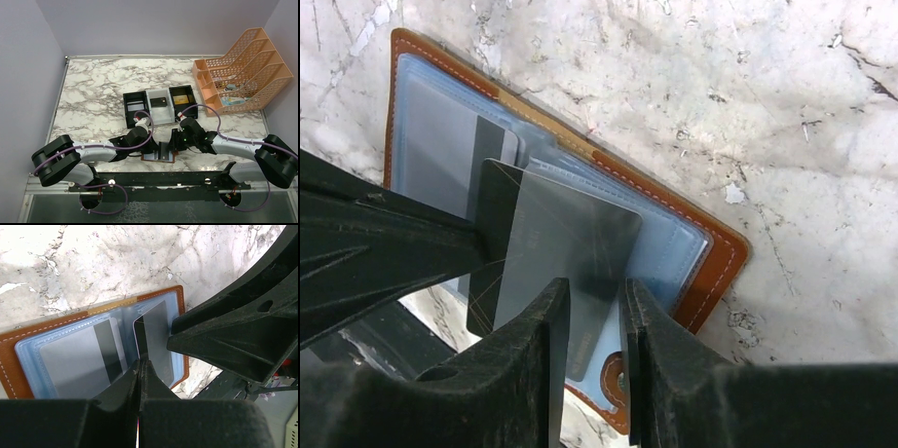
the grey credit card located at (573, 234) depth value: 15 centimetres.
